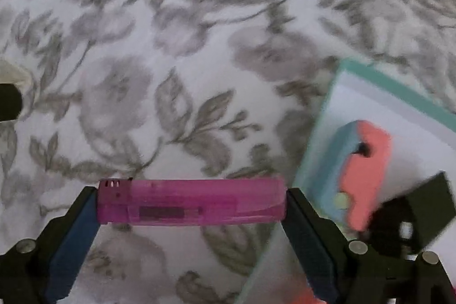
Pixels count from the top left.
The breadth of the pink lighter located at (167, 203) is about two centimetres.
